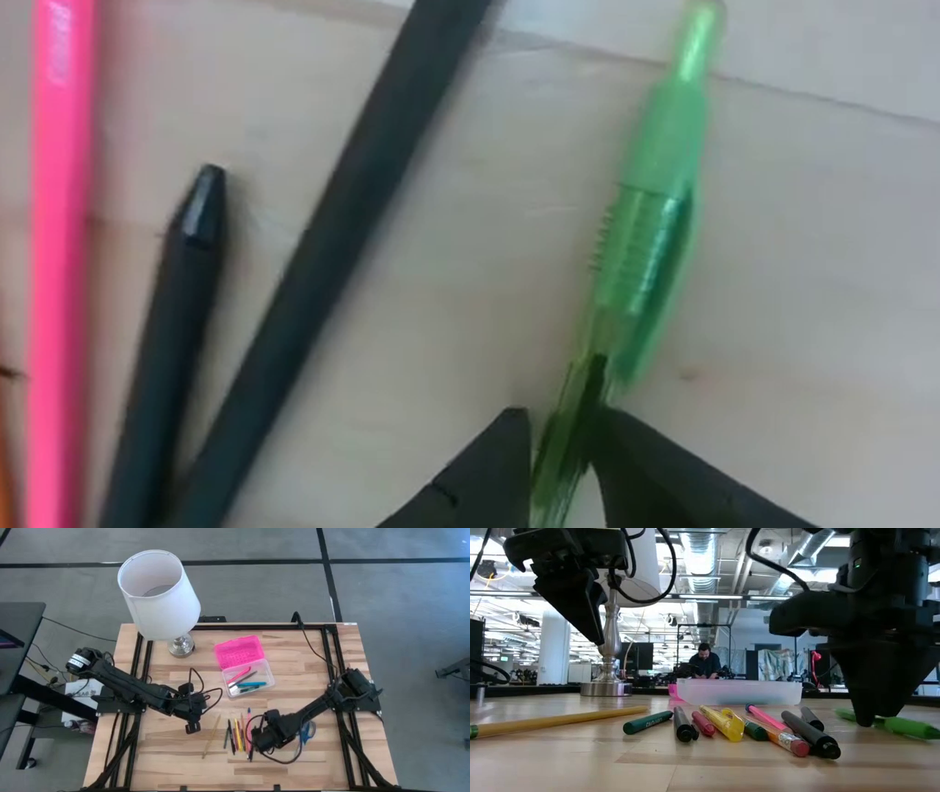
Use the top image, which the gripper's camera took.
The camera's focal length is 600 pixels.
Straight-line range from the fingertips to the pink pencil near x=54, y=271: 9.3 cm.
Measured against the claw, the black marker near x=337, y=271 lies left.
The left/right gap between the gripper fingers and the black crayon near x=169, y=362 measures 7.0 cm to the left.
From the fingertips, the distance to the green pen near x=648, y=234 comes to 3.8 cm.
In the eye-in-hand camera, the up/down gap between the gripper's aim and the black marker near x=337, y=271 is 3.0 cm up.
In the gripper's camera frame, the direction toward the black crayon near x=169, y=362 is up.
